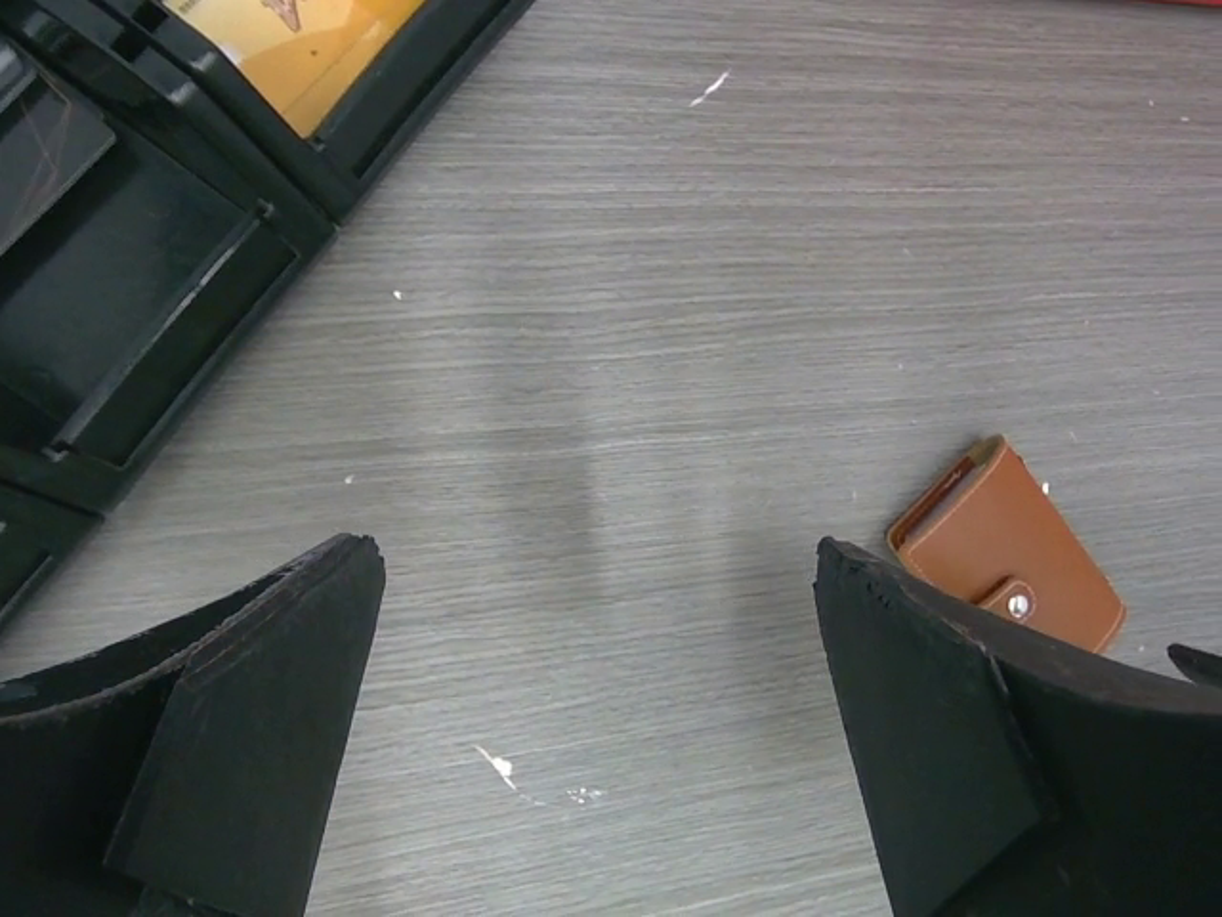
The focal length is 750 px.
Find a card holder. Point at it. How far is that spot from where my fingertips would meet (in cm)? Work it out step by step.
Where the fingertips would meet: at (596, 554), depth ≈ 14.9 cm
Card holder: at (982, 535), depth ≈ 32.0 cm
Forward = object depth - fingertip depth = 32.0 - 14.9 = 17.1 cm
Right of the fingertips ≈ 16.2 cm
Down from the fingertips ≈ 1.3 cm
Total distance = √(forward² + right² + down²) = √(17.1² + 16.2² + 1.3²) = 23.6 cm
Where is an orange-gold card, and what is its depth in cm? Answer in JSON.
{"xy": [302, 52], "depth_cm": 27.7}
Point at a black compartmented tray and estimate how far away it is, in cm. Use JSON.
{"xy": [440, 46], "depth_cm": 25.6}
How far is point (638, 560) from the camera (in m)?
0.306
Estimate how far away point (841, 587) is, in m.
0.132
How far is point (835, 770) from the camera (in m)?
0.326
